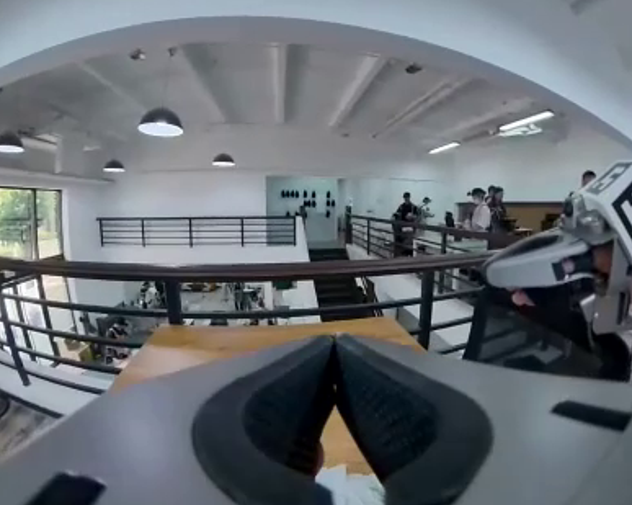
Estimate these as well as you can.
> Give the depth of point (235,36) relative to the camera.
96.2 centimetres.
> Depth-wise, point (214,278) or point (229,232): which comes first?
Point (214,278).
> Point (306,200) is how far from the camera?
683.2 centimetres.
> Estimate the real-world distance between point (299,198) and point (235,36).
584.3 centimetres.
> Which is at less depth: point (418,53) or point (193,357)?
Point (193,357).
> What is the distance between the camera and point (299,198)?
679.0 centimetres.
